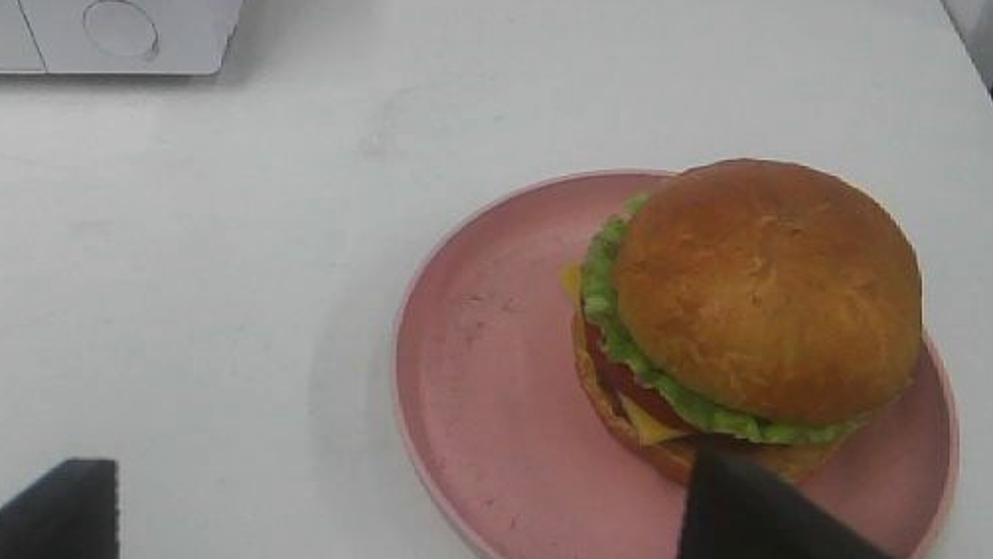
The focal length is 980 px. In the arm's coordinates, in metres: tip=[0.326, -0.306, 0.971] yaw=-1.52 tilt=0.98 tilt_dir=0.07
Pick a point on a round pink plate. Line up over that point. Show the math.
Round pink plate: pixel (498, 407)
Going straight down, the gripper lands: below the image
Offset right in the image ≈ 0.037 m
Offset up in the image ≈ 0.138 m
Image right, in the arm's axes = (cos(yaw), sin(yaw)) = (cos(-1.52), sin(-1.52)) = (0.051, -0.999)
Image up, in the arm's axes = (-sin(yaw), cos(yaw)) = (0.999, 0.051)
Move = offset right × image right + offset up × image up = 0.037 × (0.051, -0.999) + 0.138 × (0.999, 0.051) = (0.140, -0.030) m
Goal = tip + move = (0.326, -0.306) + (0.140, -0.030) = (0.466, -0.336) m
Length of the move = √(0.140² + (-0.030)²) = 0.143 m
Lined up before moving (within 0.02 m)? 0.143 ≥ 0.02, so no
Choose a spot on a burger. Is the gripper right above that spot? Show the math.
Burger: pixel (749, 315)
Going straight down, the gripper lands: below the image
Offset right in the image ≈ 0.109 m
Offset up in the image ≈ 0.124 m
Image right, in the arm's axes = (cos(yaw), sin(yaw)) = (cos(-1.52), sin(-1.52)) = (0.051, -0.999)
Image up, in the arm's axes = (-sin(yaw), cos(yaw)) = (0.999, 0.051)
Move = offset right × image right + offset up × image up = 0.109 × (0.051, -0.999) + 0.124 × (0.999, 0.051) = (0.129, -0.103) m
Goal = tip + move = (0.326, -0.306) + (0.129, -0.103) = (0.455, -0.409) m
Length of the move = √(0.129² + (-0.103)²) = 0.165 m
Lined up (within 0.02 m)? 0.165 ≥ 0.02, so no
